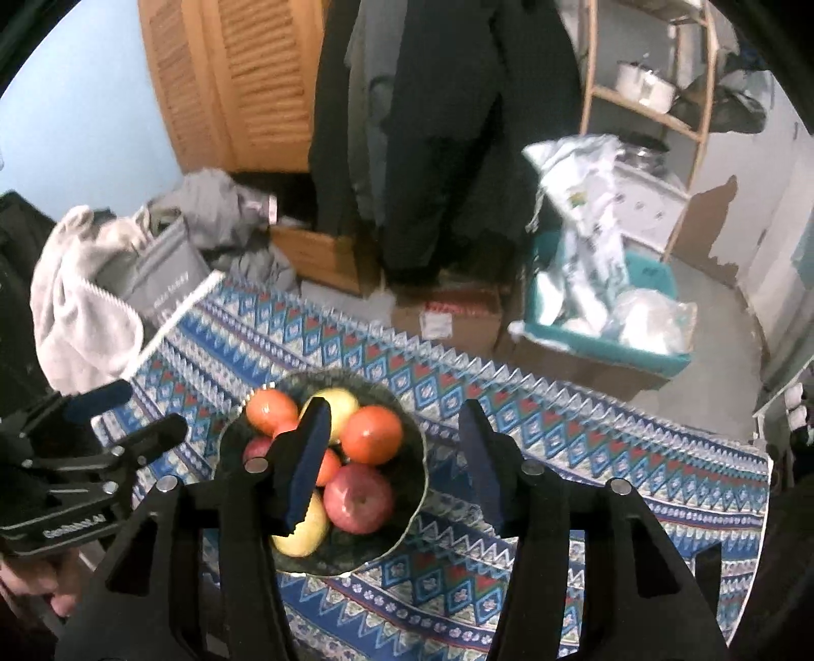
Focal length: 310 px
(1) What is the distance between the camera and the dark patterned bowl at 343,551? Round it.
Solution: 27 centimeters
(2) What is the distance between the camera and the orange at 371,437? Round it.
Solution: 30 centimeters
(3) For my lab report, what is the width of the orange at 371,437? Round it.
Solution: 6 centimeters
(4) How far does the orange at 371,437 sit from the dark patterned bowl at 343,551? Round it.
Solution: 14 centimeters
